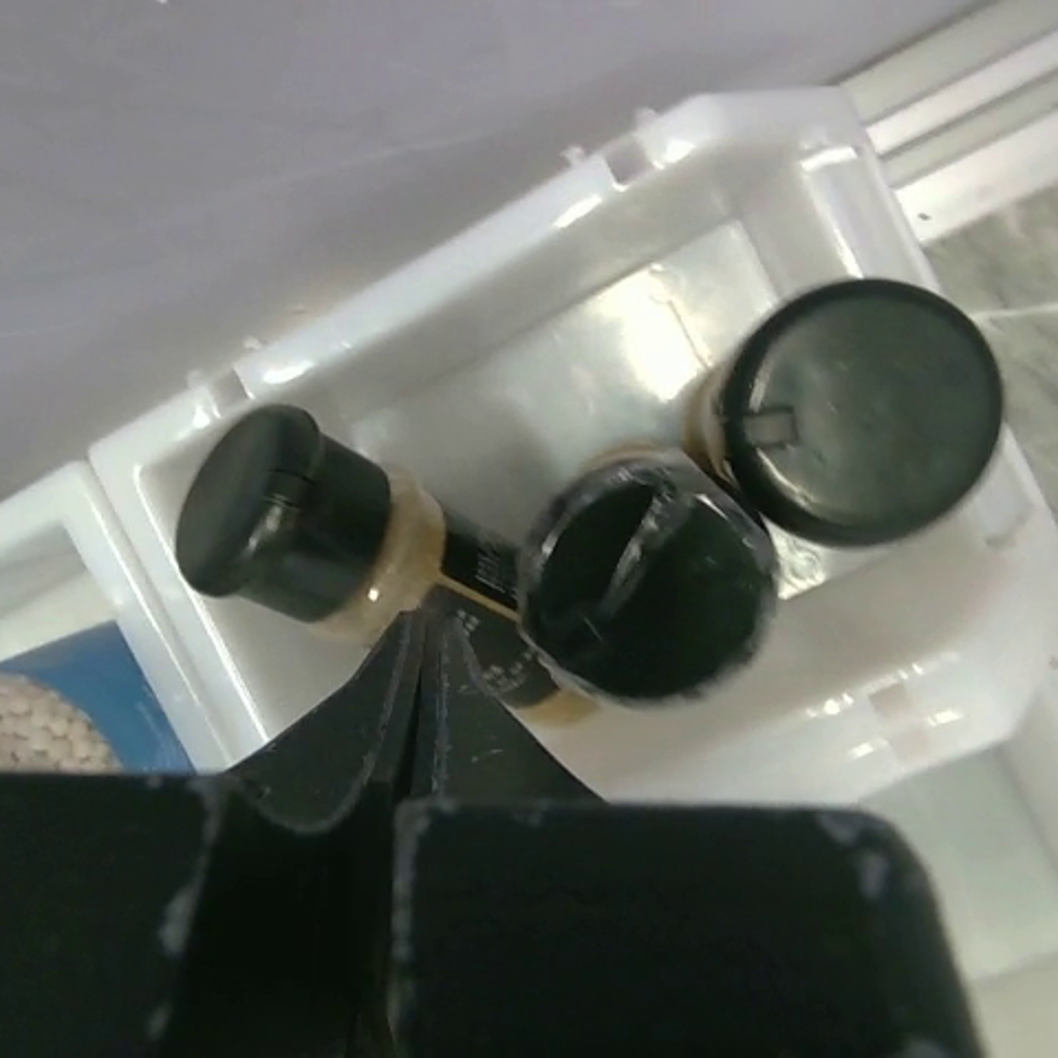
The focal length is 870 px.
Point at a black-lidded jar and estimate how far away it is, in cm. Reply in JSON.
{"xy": [854, 417], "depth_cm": 12.8}
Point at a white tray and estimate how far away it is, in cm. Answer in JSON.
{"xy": [937, 682], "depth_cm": 15.9}
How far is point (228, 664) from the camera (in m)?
0.181
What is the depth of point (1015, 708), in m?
0.163
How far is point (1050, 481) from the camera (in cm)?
22.3
